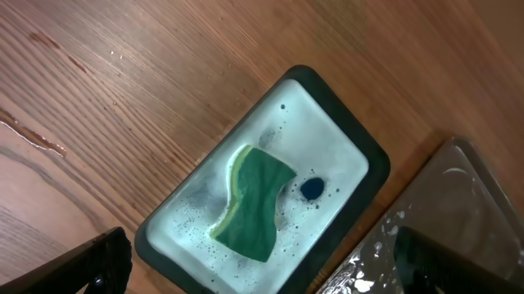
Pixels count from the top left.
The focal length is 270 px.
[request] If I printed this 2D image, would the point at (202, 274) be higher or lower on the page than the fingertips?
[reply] The point at (202, 274) is lower in the 2D image.
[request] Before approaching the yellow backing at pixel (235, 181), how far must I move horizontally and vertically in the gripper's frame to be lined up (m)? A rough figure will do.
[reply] Move the gripper 0.03 meters left and 0.09 meters down.
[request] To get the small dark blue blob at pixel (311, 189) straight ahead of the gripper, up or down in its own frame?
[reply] It's down.
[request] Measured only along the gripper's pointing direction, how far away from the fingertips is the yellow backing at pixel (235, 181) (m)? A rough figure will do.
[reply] 0.18 meters.
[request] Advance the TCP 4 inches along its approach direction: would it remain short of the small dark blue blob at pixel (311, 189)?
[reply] Yes.
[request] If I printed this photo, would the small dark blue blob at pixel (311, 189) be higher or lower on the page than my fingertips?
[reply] The small dark blue blob at pixel (311, 189) is higher in the photo.
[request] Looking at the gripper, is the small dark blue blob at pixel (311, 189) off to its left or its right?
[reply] Right.
